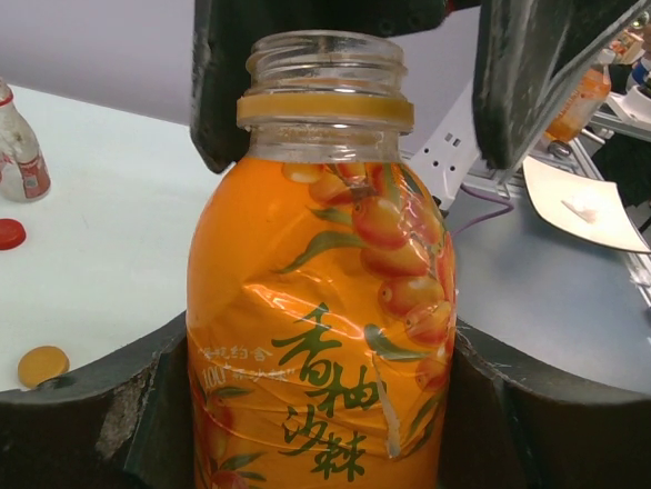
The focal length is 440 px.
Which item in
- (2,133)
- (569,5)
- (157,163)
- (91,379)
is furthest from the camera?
(157,163)

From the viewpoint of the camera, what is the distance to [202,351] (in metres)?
0.092

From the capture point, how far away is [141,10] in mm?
670

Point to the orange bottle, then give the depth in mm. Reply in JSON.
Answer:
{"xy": [320, 250], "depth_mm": 87}

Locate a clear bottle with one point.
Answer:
(8, 138)

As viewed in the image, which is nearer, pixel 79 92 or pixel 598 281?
pixel 598 281

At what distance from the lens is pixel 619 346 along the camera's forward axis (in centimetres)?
61.3

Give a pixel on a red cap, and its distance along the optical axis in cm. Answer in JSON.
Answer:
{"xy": [3, 233], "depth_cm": 48.1}

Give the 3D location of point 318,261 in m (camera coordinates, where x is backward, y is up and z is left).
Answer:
(-0.087, -0.003, 0.001)

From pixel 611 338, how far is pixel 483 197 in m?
0.305

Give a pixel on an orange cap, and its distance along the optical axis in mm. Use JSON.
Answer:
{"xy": [42, 366], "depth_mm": 395}

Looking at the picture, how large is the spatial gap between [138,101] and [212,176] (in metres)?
0.257

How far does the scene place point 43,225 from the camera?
51.5cm

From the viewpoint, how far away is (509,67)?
0.084 metres

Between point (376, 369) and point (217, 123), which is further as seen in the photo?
point (217, 123)

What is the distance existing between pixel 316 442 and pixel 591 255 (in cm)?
81.4

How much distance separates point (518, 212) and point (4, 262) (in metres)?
0.769

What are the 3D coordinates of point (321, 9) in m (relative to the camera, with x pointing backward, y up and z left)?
(-0.156, 0.084, 0.001)

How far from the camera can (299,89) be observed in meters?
0.093

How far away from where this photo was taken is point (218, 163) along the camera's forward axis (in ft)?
0.392

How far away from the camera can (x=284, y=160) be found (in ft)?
0.307
